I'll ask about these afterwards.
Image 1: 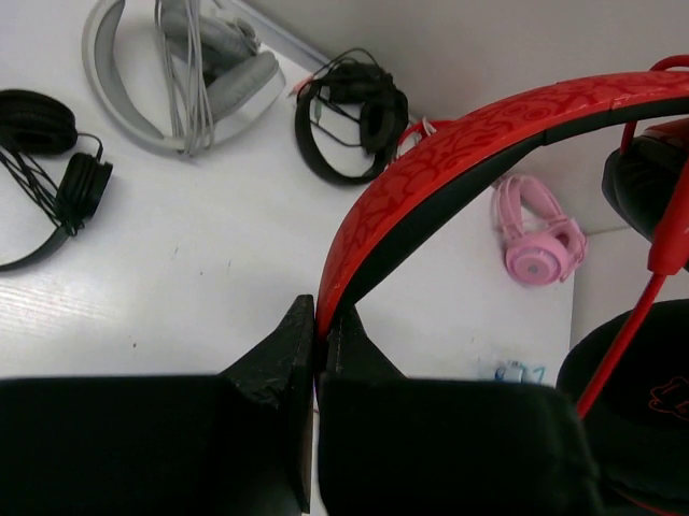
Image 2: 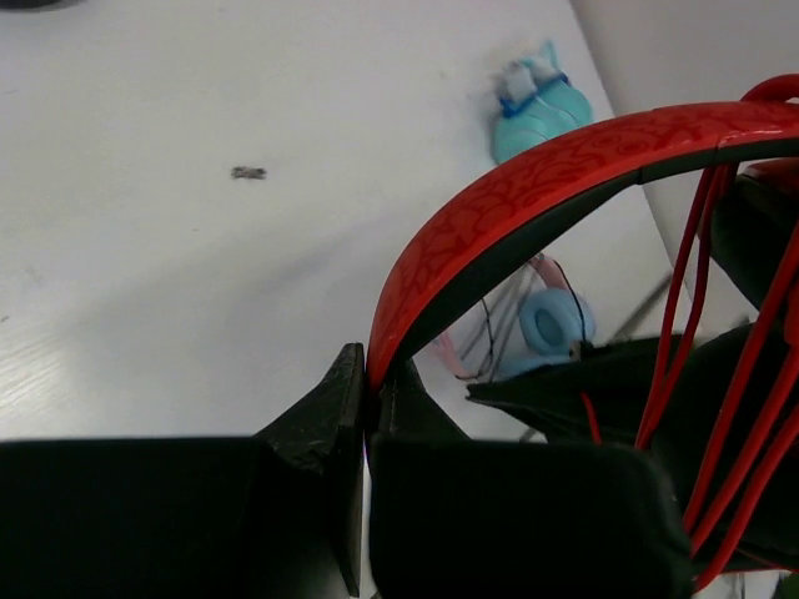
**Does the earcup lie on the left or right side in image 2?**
right

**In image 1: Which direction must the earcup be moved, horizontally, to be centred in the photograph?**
right

